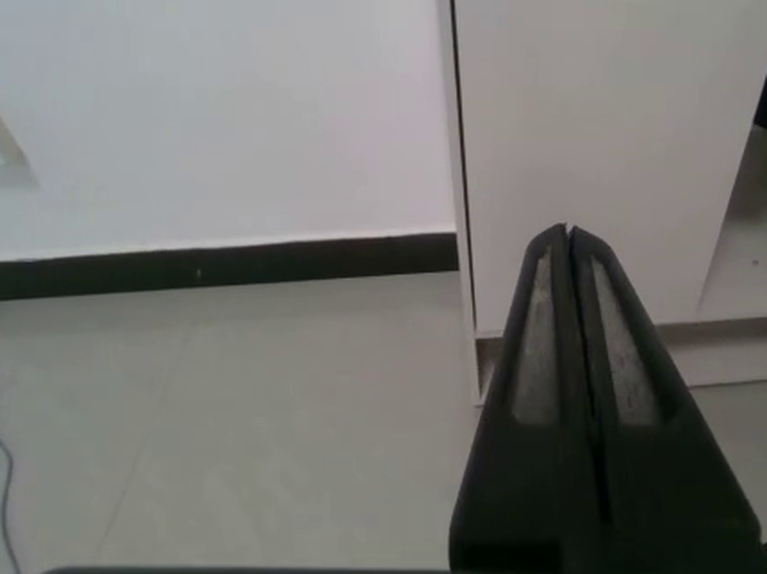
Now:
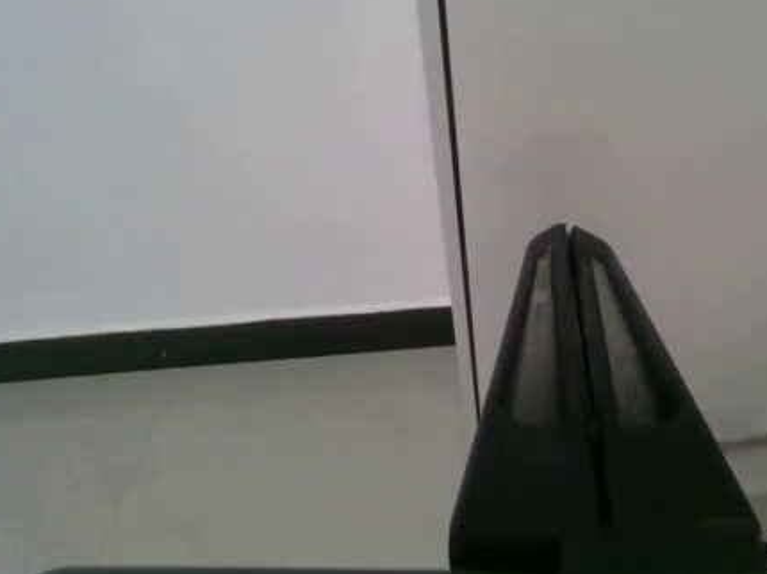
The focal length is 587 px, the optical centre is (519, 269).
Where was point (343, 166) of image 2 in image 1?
[361, 99]
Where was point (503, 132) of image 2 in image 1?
[496, 22]
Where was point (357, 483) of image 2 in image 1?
[371, 375]
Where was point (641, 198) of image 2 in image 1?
[597, 81]
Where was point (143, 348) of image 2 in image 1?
[182, 267]
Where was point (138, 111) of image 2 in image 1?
[192, 47]
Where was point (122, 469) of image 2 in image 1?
[167, 366]
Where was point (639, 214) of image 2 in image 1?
[596, 94]
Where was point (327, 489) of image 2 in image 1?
[345, 379]
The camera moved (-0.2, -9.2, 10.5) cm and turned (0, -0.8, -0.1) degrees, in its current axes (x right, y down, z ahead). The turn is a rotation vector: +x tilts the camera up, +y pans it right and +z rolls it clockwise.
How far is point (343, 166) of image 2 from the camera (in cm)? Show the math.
Same point in image 1: (361, 99)
Lens distortion: small
Without the rotation = (361, 99) rotated by (0, 0.8, 0.1) degrees = (370, 99)
Disparity in y = 99 - 166 = -67 px
Pixels from centre = 99 - 269 = -170 px
Depth = (focal length · move down - pixels from centre · move ahead) / disparity = (587 · (-9.2) - (-170) · 10.5) / (-67) = (-5400.4 - (-1785)) / (-67) = -3615.4 / (-67) = 54.0 cm
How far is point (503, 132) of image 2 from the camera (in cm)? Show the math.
Same point in image 1: (496, 22)
Lens distortion: small
Without the rotation = (496, 22) rotated by (0, 0.8, 0.1) degrees = (505, 22)
Disparity in y = 22 - 132 = -110 px
Pixels from centre = 22 - 269 = -247 px
Depth = (focal length · move down - pixels from centre · move ahead) / disparity = (587 · (-9.2) - (-247) · 10.5) / (-110) = (-5400.4 - (-2593.5)) / (-110) = -2806.9 / (-110) = 25.5 cm
